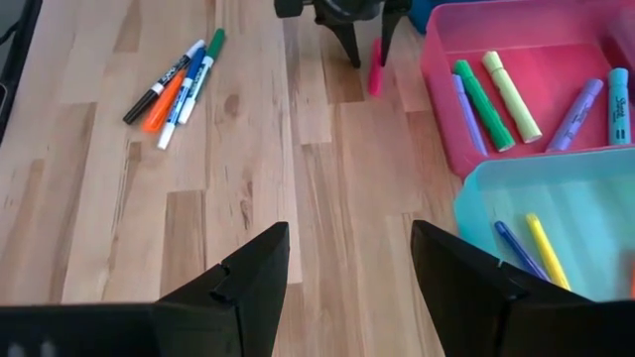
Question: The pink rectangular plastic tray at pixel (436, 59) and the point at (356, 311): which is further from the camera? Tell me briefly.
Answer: Probably the pink rectangular plastic tray at pixel (436, 59).

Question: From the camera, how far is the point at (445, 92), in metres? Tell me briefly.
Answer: It's roughly 0.323 m from the lens.

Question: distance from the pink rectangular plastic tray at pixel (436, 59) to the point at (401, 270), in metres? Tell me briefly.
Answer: approx 0.220 m

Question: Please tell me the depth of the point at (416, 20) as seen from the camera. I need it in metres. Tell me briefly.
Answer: 0.408 m or so.

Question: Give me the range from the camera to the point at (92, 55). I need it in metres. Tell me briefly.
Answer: The camera is 0.392 m from the point at (92, 55).

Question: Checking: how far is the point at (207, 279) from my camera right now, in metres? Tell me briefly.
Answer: Somewhere near 0.067 m.

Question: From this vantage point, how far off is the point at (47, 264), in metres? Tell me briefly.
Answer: 0.300 m, roughly.

